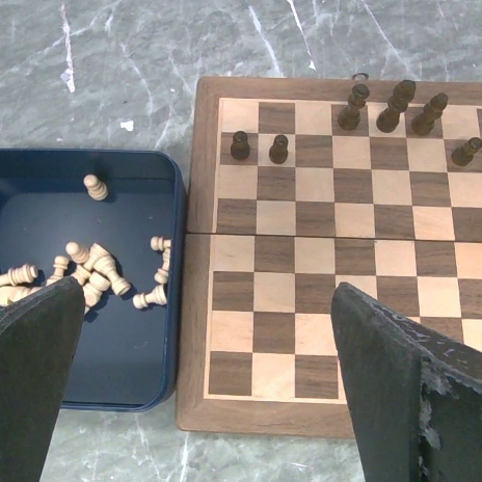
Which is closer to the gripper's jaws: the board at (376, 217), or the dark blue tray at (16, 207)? the board
